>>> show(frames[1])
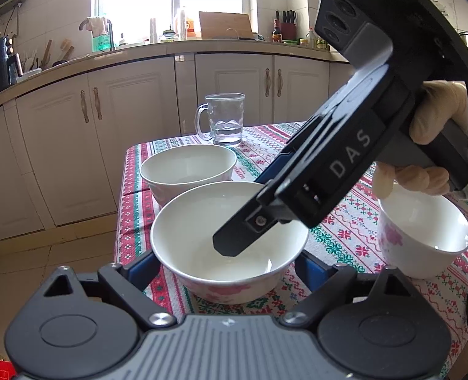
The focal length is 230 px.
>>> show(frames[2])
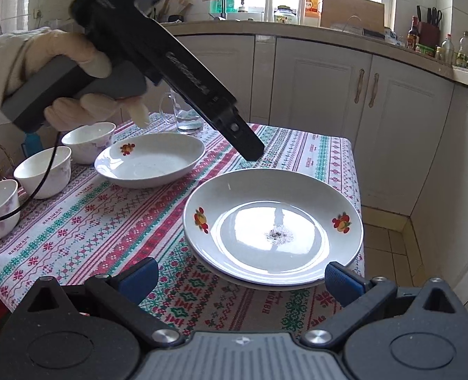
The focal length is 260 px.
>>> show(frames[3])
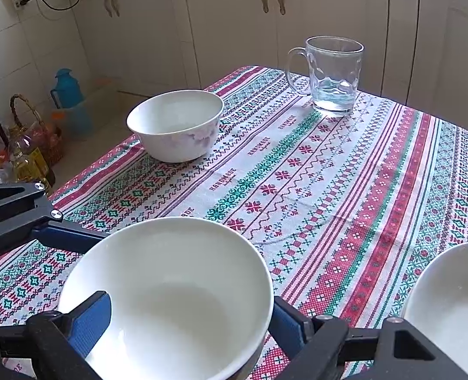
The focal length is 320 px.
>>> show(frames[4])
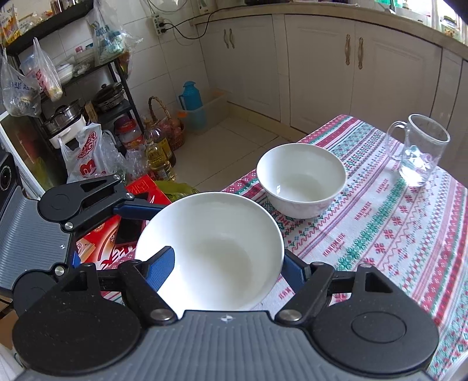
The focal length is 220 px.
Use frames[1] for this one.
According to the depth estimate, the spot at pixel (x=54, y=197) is eighty-five centimetres from the camera.
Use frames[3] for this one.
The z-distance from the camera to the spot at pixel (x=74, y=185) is thirty-six centimetres.
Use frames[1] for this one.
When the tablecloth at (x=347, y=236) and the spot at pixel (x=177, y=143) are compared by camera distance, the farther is the spot at pixel (x=177, y=143).
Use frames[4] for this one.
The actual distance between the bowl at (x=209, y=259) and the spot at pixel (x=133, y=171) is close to one hundred three centimetres.
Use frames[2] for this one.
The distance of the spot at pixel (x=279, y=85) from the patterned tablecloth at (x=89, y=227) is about ninety-two centimetres.
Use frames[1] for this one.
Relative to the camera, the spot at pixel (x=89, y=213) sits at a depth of ninety-six centimetres.
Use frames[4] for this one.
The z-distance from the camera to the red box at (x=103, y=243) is forty-seven centimetres.
